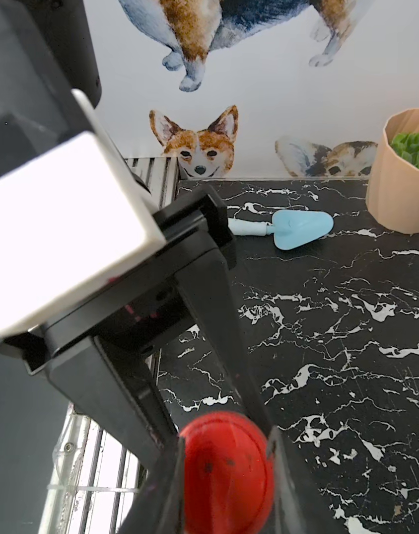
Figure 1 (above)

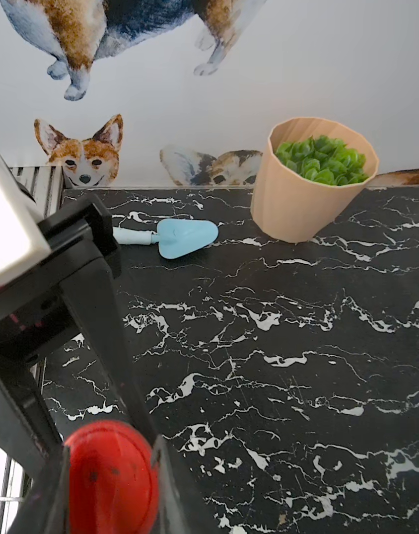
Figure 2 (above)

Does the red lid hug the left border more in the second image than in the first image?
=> yes
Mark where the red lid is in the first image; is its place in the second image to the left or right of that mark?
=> left
